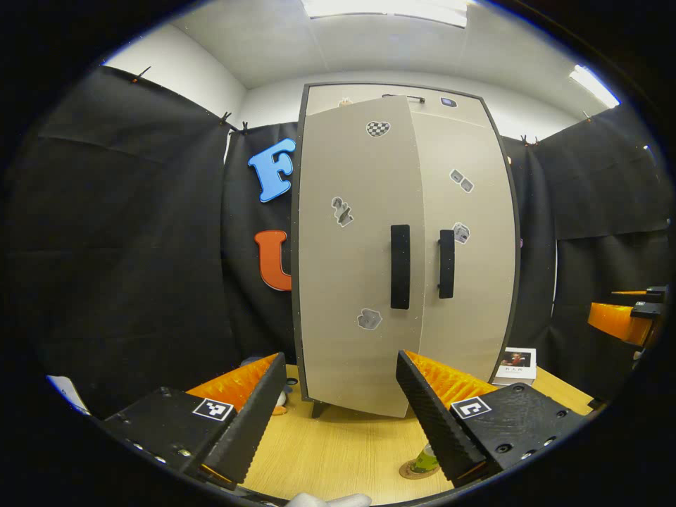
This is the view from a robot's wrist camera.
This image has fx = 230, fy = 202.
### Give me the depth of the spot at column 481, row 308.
37.8 cm

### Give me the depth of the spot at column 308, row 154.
43.4 cm

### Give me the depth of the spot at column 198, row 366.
73.3 cm

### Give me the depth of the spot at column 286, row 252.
102.8 cm

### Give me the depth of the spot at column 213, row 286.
91.8 cm

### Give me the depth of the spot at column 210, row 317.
87.1 cm

